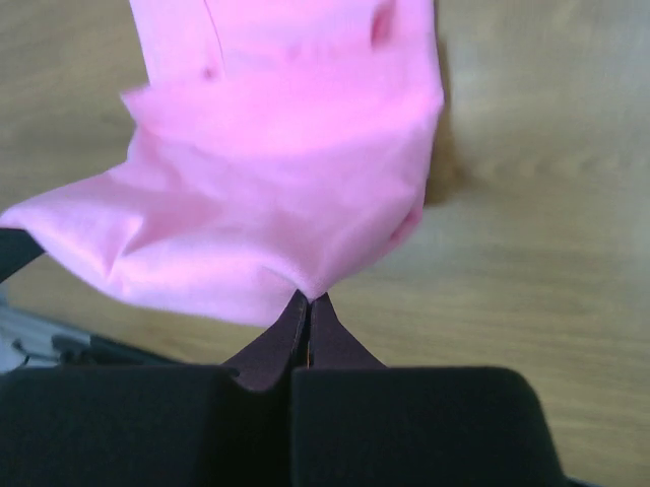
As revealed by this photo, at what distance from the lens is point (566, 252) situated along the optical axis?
21.4 cm

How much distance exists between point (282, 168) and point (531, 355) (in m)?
0.188

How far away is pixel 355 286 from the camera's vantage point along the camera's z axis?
0.935ft

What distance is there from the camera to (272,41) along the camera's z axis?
0.245 metres

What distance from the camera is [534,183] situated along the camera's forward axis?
0.696 feet

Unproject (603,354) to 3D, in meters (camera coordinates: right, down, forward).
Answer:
(0.153, 0.060, 0.218)

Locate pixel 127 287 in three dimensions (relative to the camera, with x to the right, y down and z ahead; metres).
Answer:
(-0.095, 0.020, 0.189)

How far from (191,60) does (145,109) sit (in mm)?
59

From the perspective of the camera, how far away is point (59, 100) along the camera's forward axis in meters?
0.396

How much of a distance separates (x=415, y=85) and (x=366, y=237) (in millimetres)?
102

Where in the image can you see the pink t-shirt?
[285,193]

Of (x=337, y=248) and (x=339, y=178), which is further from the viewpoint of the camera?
(x=339, y=178)

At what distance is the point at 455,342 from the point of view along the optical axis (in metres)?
0.259

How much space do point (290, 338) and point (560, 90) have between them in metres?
0.188

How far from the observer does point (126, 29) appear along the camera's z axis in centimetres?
32.6

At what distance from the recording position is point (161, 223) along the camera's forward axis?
206 mm

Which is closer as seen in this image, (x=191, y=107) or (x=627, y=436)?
(x=627, y=436)

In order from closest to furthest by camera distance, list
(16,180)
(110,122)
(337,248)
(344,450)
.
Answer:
(344,450), (337,248), (110,122), (16,180)
